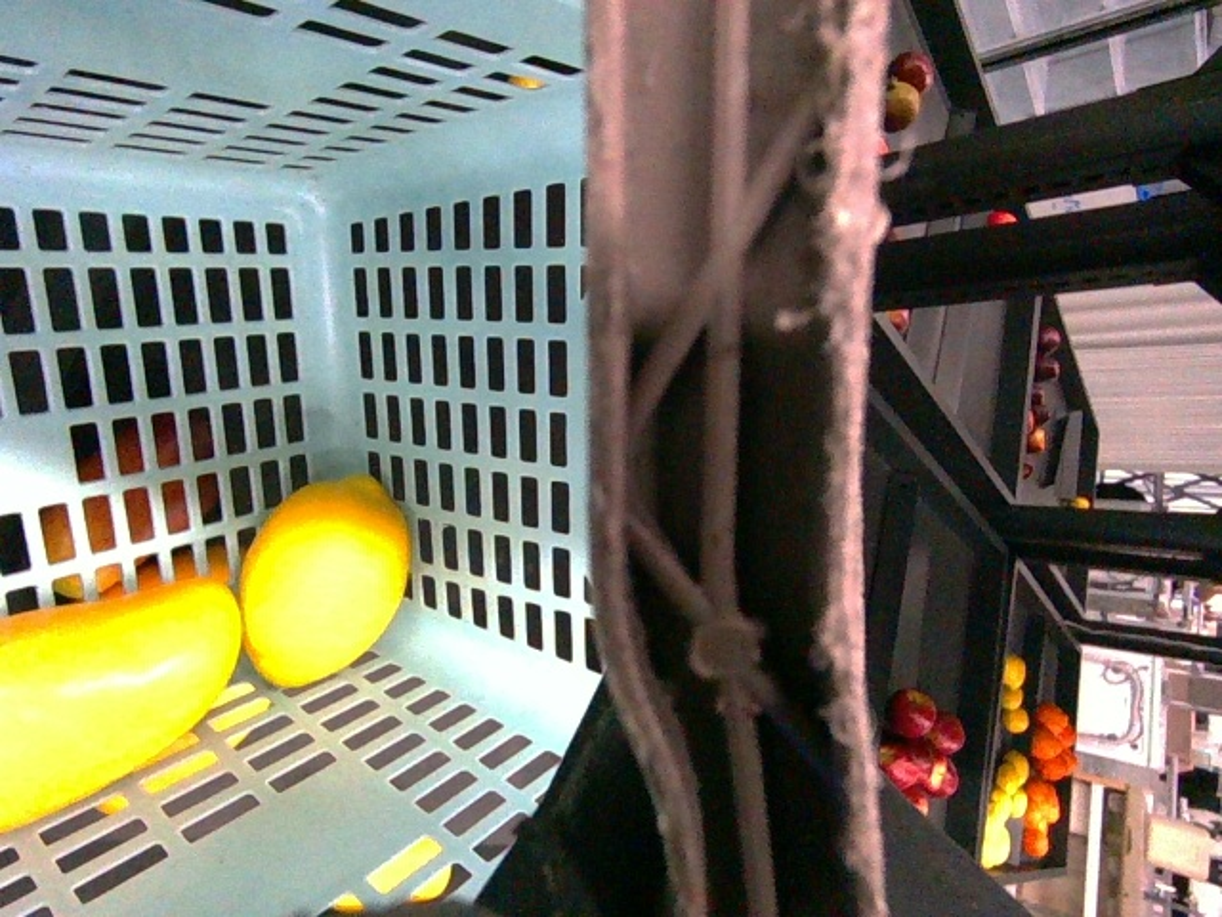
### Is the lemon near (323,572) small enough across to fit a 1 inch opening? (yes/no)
no

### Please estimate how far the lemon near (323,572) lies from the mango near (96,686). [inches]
about 3.2 inches

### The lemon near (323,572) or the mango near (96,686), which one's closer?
the mango

